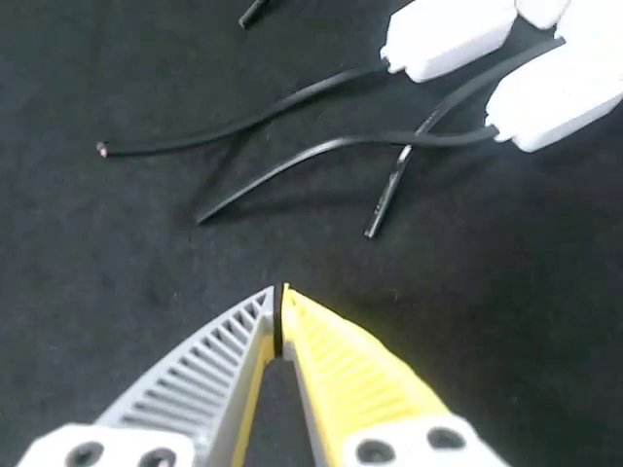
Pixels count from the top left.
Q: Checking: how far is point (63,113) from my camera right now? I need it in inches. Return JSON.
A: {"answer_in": 7.5}
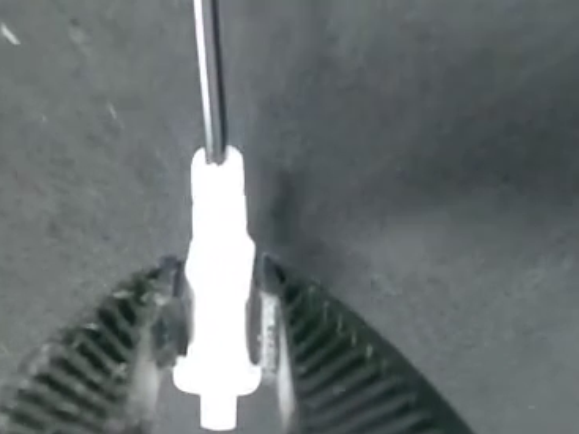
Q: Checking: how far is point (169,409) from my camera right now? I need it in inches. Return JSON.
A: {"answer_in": 7.0}
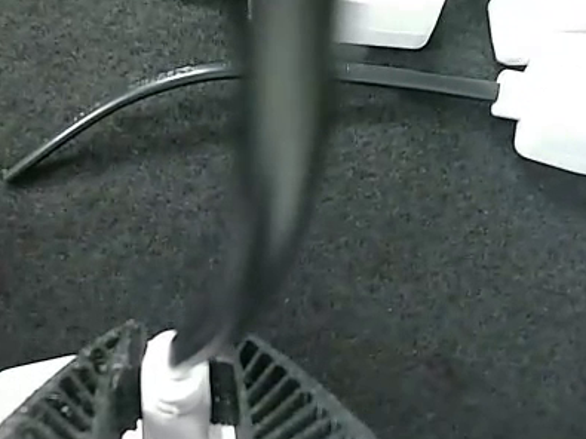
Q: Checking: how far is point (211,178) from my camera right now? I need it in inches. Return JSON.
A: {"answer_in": 6.7}
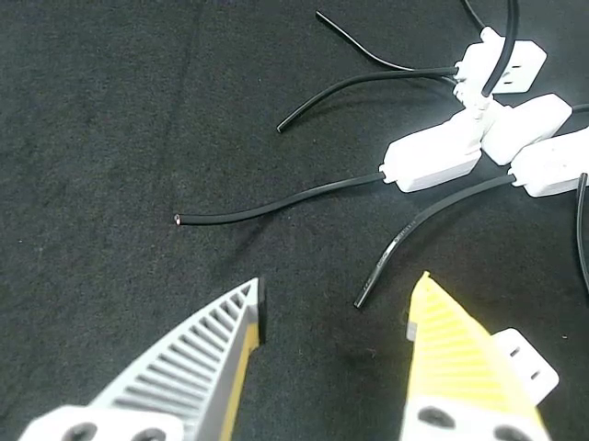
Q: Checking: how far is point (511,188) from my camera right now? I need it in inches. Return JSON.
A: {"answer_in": 9.8}
